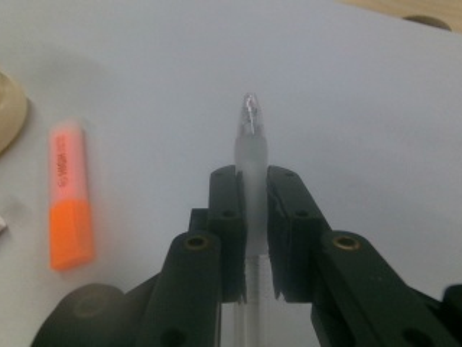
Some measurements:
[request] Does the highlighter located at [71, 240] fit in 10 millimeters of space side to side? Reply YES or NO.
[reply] NO
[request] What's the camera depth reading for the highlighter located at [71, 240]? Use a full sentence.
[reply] The distance between the lens and the highlighter located at [71, 240] is 186 millimeters.
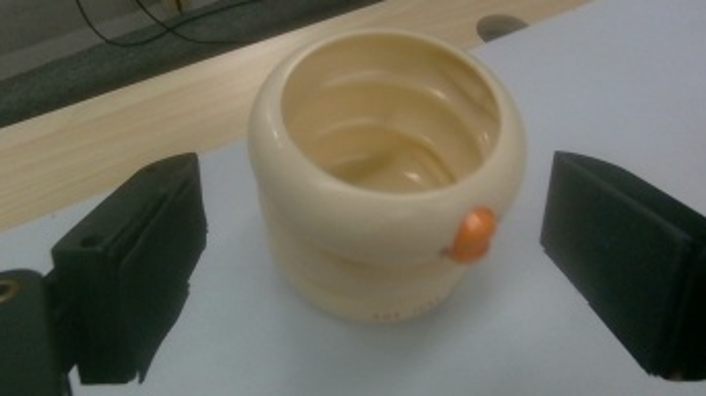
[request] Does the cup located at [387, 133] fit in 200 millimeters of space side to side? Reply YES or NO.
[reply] YES
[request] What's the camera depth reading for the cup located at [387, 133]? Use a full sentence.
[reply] The distance between the lens and the cup located at [387, 133] is 210 millimeters.
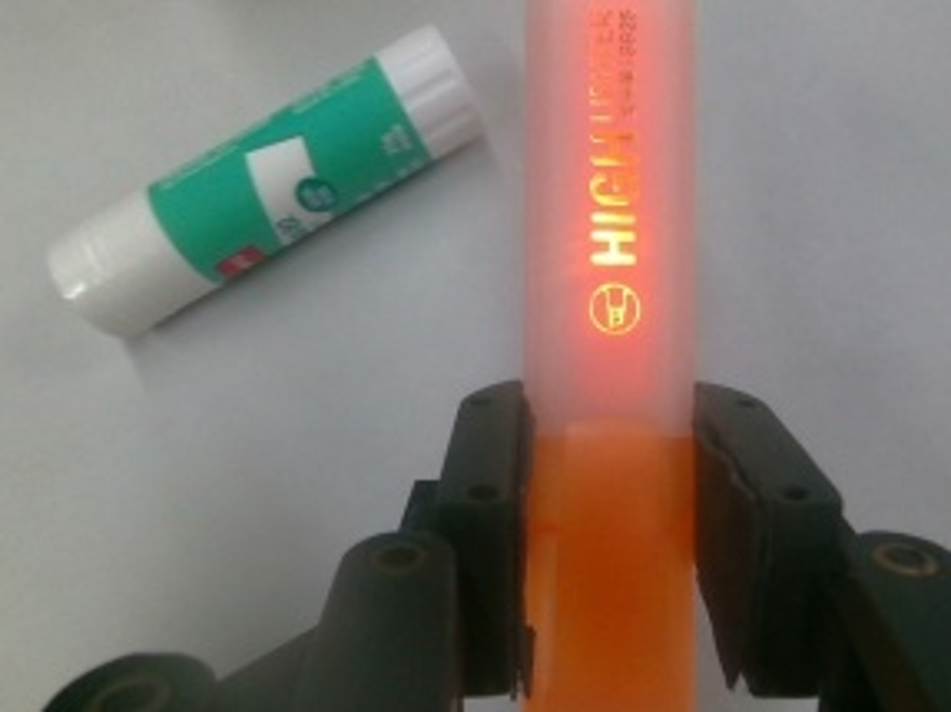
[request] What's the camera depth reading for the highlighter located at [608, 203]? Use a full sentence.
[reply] The distance between the lens and the highlighter located at [608, 203] is 82 millimeters.
